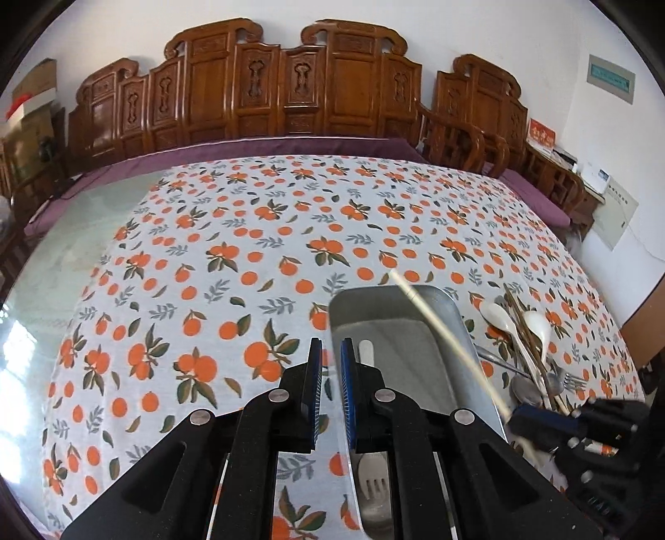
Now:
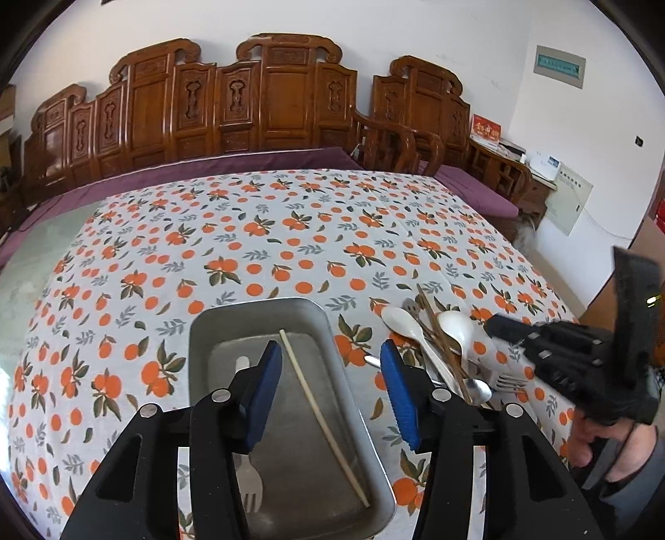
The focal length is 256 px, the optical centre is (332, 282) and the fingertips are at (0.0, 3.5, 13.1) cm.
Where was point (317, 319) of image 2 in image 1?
[442, 308]
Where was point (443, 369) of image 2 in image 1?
[531, 363]
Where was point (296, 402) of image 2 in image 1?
[414, 387]
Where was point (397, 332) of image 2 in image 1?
[494, 325]
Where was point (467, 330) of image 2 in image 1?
[546, 330]
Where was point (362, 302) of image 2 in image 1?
[463, 295]
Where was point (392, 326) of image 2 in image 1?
[490, 320]
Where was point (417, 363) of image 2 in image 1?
[509, 356]
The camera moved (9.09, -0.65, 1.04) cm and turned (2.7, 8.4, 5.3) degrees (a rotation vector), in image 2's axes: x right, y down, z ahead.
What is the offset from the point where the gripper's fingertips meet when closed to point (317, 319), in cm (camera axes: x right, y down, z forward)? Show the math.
Match in image 1: (442, 308)
Lens distortion: too large to triangulate
Estimated depth ≈ 24.3 cm
Right of the camera = (x - centre x) * depth / focal length = (317 - 332) * 24.3 / 256 = -1.4 cm
Down from the camera = (y - centre y) * depth / focal length = (319 - 282) * 24.3 / 256 = 3.5 cm
From the fingertips = (right, down, depth) - fingertips = (-1.4, 3.5, 24.3) - (0.0, 3.5, 13.1) = (-1.4, 0.0, 11.2) cm
Between the fingers? no
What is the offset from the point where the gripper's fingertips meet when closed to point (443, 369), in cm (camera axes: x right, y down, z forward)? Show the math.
Match in image 1: (531, 363)
Lens distortion: too large to triangulate
Estimated depth ≈ 24.6 cm
Right of the camera ≈ 12.0 cm
Down from the camera ≈ 9.4 cm
From the fingertips = (right, down, depth) - fingertips = (12.0, 9.4, 24.6) - (0.0, 3.5, 13.1) = (12.0, 5.9, 11.5) cm
Between the fingers? no
